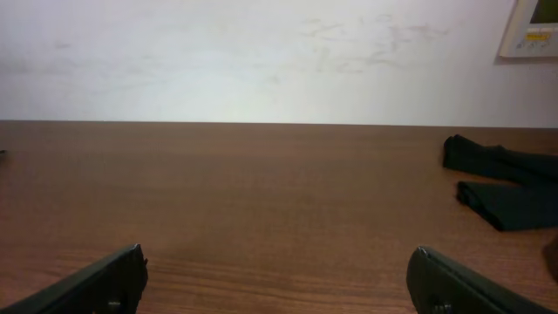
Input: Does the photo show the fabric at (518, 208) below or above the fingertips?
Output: above
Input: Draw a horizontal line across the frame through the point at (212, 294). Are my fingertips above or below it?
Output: above
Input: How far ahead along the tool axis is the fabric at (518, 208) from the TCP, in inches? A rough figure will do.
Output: 9 inches
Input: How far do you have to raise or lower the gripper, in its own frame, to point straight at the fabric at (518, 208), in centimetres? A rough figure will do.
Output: down 14 centimetres
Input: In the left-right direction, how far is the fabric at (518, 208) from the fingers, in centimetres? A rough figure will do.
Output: right 30 centimetres
